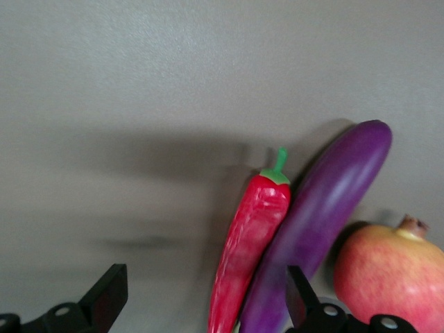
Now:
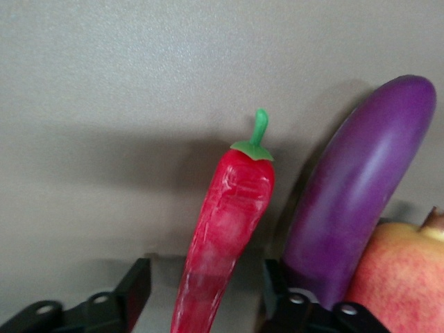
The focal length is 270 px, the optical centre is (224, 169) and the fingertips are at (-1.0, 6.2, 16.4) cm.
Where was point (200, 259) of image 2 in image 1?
[234, 254]
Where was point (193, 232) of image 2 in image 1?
[228, 233]
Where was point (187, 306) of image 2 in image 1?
[224, 290]
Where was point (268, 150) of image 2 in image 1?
[285, 175]
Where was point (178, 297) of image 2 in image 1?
[216, 283]
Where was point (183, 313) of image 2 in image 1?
[220, 295]
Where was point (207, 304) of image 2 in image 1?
[239, 287]
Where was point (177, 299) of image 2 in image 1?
[215, 283]
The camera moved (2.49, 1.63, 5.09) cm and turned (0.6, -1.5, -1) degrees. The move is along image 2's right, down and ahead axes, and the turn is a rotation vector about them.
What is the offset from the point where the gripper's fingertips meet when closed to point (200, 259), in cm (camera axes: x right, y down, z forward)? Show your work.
In image 1: (234, 254)
Lens distortion: small
Corrected for the turn = (234, 254) rotated by (-0.6, 1.5, 1) degrees = (240, 257)
Parallax in x = 240 − 200 = 40 px
Pixels from centre = 240 − 224 = 16 px
Depth = (focal length × move right − pixels from centre × move ahead) / parallax = (270 × 2.49 − 16 × 5.09) / 40 = (672.3 − 81.44) / 40 = 590.86 / 40 = 14.8 cm
Right of the camera = (x − centre x) × depth / focal length = (200 − 224) × 14.8 / 270 = -1.3 cm
Down from the camera = (y − centre y) × depth / focal length = (259 − 169) × 14.8 / 270 = 4.9 cm
From the fingertips = (right, down, depth) − fingertips = (-1.3, 4.9, 14.8) − (-1.0, 6.2, 16.4) = (-0.3, -1.3, -1.6) cm
If I closed now, would that point be between the fingertips? maybe
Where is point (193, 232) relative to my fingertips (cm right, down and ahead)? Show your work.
In image 1: (228, 233)
Lens distortion: small
Corrected for the turn = (228, 233) rotated by (-0.6, 1.5, 1) degrees = (234, 236)
Parallax in x = 234 − 193 = 41 px
Pixels from centre = 234 − 224 = 10 px
Depth = (focal length × move right − pixels from centre × move ahead) / parallax = (270 × 2.49 − 10 × 5.09) / 41 = (672.3 − 50.9) / 41 = 621.4 / 41 = 15.2 cm
Right of the camera = (x − centre x) × depth / focal length = (193 − 224) × 15.2 / 270 = -1.7 cm
Down from the camera = (y − centre y) × depth / focal length = (232 − 169) × 15.2 / 270 = 3.5 cm
From the fingertips = (right, down, depth) − fingertips = (-1.7, 3.5, 15.2) − (-1.0, 6.2, 16.4) = (-0.7, -2.7, -1.2) cm
If I closed now, would that point be between the fingertips? no
